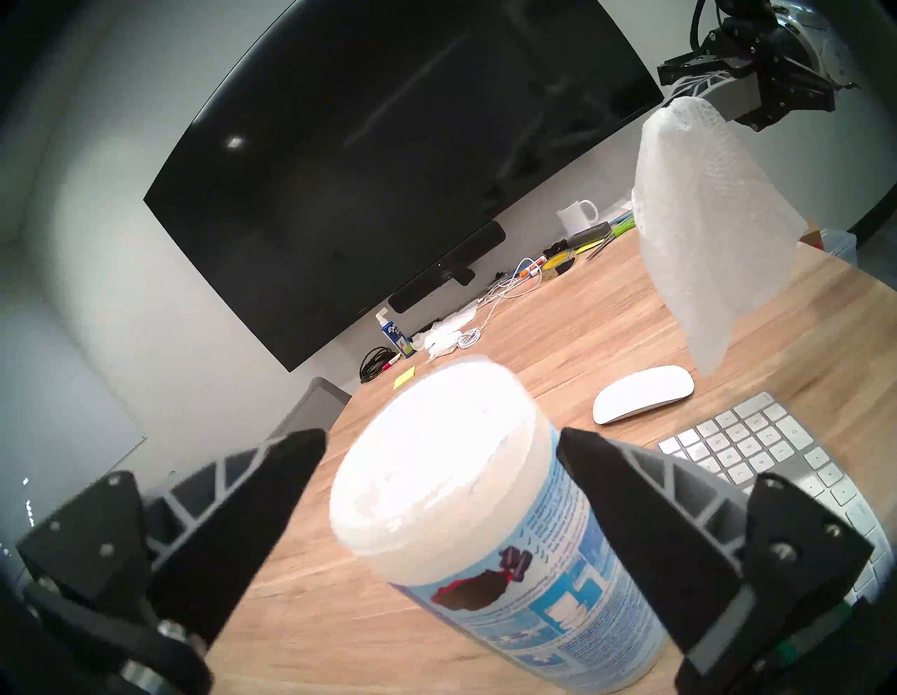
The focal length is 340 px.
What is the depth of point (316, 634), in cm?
36.9
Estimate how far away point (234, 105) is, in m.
0.981
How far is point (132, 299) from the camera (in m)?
1.511
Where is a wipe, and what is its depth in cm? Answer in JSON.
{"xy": [717, 232], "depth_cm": 17.6}
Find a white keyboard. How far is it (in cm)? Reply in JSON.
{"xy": [755, 438], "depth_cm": 23.7}
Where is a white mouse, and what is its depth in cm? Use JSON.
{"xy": [655, 387], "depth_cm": 35.1}
